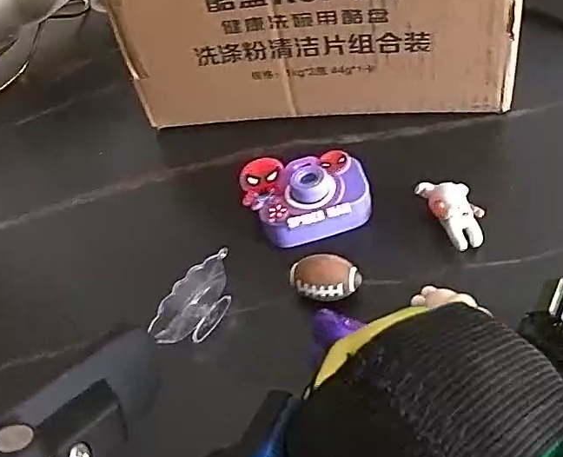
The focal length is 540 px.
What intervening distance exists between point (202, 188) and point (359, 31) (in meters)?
0.12

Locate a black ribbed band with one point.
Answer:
[439, 421]

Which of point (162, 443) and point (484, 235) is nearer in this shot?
point (162, 443)

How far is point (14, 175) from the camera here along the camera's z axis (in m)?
0.38

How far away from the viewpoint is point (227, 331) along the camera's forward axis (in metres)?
0.24

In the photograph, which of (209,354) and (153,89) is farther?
(153,89)

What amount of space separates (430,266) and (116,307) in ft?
0.53

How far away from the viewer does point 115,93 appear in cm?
42.1

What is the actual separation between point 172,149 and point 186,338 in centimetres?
14.4

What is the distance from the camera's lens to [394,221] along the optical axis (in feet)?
0.86

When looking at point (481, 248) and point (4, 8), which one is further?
point (4, 8)

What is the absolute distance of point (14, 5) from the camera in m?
0.41

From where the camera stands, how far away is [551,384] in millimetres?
87

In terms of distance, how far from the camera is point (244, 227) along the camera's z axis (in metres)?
0.28

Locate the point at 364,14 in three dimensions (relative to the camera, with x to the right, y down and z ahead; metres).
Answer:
(0.039, -0.114, 0.267)

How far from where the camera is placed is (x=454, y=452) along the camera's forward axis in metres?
0.08

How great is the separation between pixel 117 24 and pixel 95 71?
0.589ft

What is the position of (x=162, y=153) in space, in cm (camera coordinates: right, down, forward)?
(-8.0, -4.9, 34.6)
